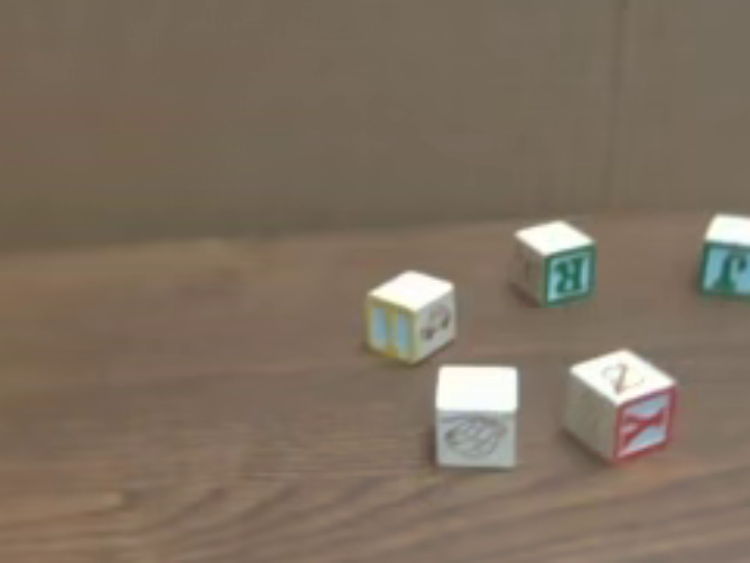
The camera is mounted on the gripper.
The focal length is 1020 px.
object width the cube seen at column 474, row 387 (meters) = 0.03
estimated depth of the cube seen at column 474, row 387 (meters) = 0.40
